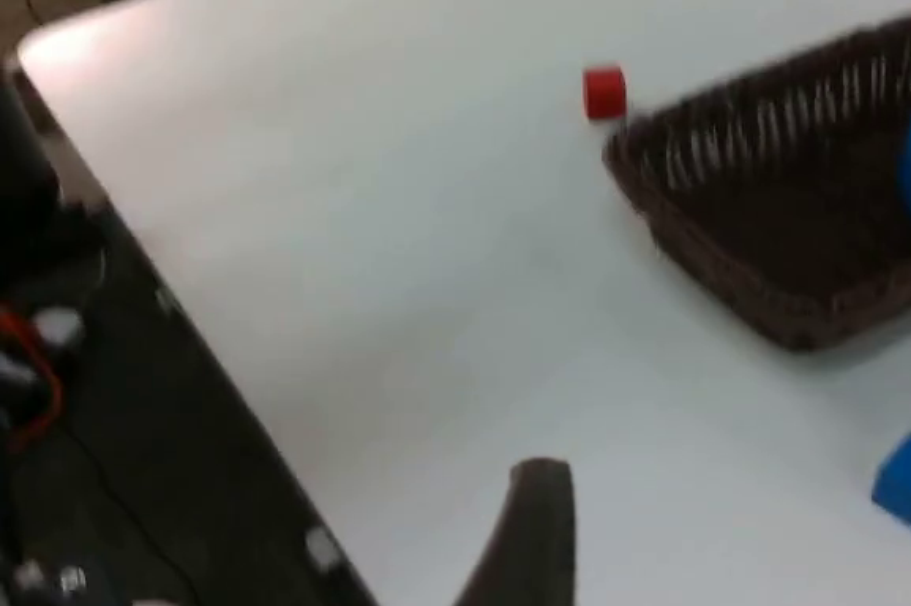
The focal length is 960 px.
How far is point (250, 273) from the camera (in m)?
0.62
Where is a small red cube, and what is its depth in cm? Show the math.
Pixel: (605, 90)
Edges: (605, 67), (605, 119)
Size in pixels = 119 - 67 = 52 px
Physical size ≈ 3.7 cm
Depth = focal length × physical size / size in pixels = 960 × 3.7 / 52 = 68.3 cm
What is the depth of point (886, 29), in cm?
63.6
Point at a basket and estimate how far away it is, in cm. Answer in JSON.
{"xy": [763, 180], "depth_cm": 62.3}
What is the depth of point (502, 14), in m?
0.84
